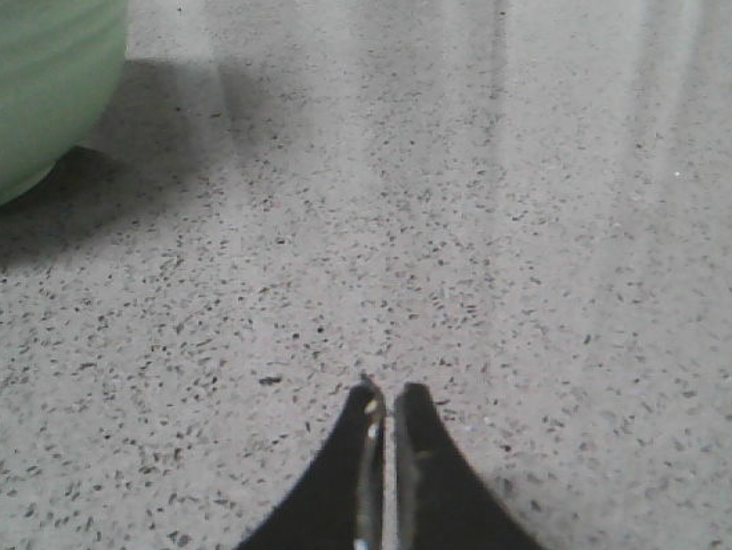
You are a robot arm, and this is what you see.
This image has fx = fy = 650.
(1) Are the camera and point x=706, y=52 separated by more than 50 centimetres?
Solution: no
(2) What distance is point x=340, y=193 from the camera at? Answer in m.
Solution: About 0.254 metres from the camera.
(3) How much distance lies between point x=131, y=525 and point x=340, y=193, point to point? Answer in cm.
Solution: roughly 14.2 centimetres
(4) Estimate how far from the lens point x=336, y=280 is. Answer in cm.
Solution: Estimated at 21.2 centimetres.
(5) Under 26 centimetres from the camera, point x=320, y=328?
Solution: yes
